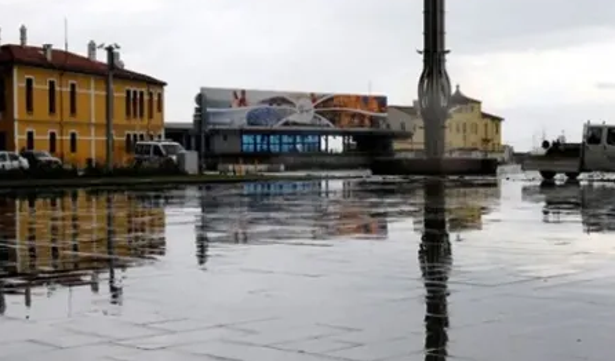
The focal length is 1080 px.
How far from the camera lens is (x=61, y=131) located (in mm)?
69964

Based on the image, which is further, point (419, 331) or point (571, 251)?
point (571, 251)

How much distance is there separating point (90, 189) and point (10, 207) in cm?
1312

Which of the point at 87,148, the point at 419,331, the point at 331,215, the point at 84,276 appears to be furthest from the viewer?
the point at 87,148

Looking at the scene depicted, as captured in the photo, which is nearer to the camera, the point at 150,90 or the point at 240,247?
the point at 240,247

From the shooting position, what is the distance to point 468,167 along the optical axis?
51.1 meters

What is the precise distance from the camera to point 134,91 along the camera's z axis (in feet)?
247

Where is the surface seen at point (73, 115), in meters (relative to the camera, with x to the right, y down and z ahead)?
(-15.24, -4.27, 71.03)

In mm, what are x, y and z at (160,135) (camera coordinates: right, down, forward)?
(-10504, -3204, 77829)

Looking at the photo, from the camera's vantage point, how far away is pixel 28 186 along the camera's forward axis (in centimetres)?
4005

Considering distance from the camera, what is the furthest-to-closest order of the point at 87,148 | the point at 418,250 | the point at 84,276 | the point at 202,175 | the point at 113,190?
1. the point at 87,148
2. the point at 202,175
3. the point at 113,190
4. the point at 418,250
5. the point at 84,276

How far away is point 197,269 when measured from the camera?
1089 centimetres

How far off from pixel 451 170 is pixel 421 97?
5085 mm

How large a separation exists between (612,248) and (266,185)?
29183 mm

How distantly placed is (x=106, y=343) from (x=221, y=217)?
13.2 m

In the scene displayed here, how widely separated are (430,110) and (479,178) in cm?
814

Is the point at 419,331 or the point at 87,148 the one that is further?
the point at 87,148

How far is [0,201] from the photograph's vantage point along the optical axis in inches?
1114

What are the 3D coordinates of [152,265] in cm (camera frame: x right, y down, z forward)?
(-162, 88, 1132)

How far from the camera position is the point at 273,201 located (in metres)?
26.1

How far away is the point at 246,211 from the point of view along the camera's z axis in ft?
71.7

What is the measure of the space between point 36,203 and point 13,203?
25.5 inches

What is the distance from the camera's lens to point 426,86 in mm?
53771
